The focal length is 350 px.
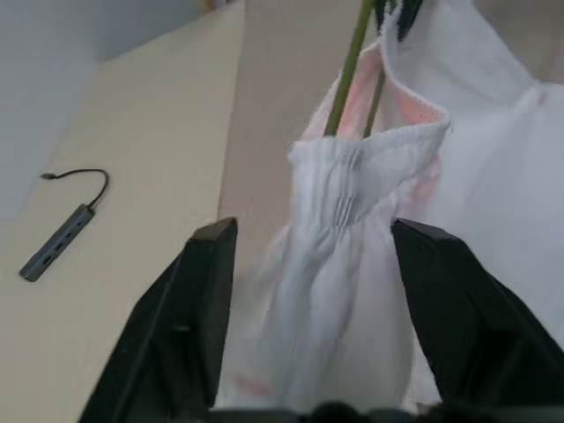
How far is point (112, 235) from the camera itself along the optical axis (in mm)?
421

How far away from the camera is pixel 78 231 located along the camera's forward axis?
0.45m

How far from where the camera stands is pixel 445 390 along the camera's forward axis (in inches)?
2.95

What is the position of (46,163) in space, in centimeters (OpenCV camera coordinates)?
(-42.2, -9.1, 61.6)

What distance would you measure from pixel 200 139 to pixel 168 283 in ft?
1.34

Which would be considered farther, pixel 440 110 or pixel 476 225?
pixel 476 225

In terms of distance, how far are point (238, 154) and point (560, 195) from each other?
300mm

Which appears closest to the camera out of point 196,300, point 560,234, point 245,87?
point 196,300

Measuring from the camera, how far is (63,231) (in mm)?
446

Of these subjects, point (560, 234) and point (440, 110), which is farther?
point (560, 234)

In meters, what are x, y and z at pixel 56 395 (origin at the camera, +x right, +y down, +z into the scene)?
(-0.210, 0.170, 0.322)

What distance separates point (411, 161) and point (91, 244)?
1.395ft

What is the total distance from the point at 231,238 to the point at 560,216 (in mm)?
244

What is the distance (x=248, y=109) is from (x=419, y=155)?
36.2 cm

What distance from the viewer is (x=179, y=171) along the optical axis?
43.5 cm

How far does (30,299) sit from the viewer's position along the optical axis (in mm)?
422

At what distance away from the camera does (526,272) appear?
0.709 feet

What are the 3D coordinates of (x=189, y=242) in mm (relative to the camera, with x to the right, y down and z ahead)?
(-20, 6, 77)

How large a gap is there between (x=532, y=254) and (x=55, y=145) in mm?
737

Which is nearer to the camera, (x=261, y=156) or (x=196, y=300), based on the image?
(x=196, y=300)

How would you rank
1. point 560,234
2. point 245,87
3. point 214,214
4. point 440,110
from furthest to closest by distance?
1. point 245,87
2. point 214,214
3. point 560,234
4. point 440,110

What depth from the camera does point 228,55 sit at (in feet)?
1.82

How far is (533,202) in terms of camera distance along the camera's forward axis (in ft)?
0.78
